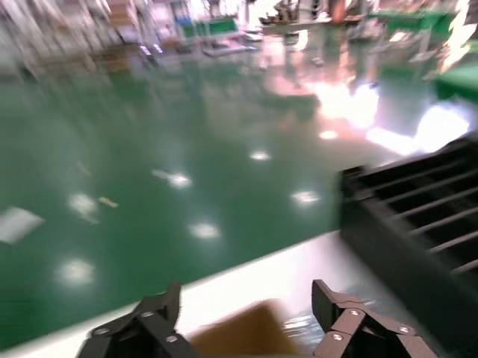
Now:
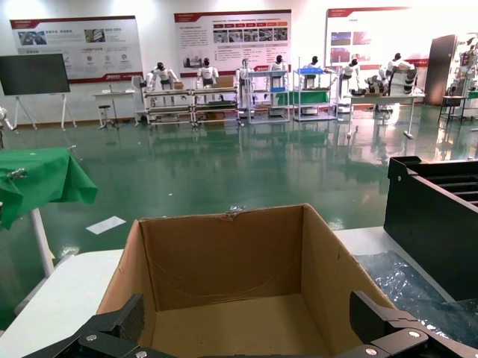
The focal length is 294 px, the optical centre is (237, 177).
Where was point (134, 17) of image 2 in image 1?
out of view
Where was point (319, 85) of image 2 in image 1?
[226, 11]
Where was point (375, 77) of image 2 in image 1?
[282, 2]
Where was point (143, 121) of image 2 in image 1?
[25, 72]
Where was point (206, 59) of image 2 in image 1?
out of view
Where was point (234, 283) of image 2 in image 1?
out of view
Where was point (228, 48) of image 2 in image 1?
out of view
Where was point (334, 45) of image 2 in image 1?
out of view
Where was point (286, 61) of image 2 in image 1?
out of view
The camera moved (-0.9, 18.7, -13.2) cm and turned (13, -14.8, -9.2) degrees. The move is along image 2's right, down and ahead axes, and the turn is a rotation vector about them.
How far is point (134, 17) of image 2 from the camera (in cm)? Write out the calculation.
In image 1: out of view, so can't triangulate
Depth by eye ≈ 618.2 cm
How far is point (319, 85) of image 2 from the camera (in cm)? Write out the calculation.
In image 1: (226, 11)
Lens distortion: small
Corrected for the turn = (226, 11) rotated by (-13, 14.8, 9.2) degrees = (321, 93)
Disparity in y = 93 − 85 = 8 px, too small to triangulate
Depth by eye ≈ 637.4 cm
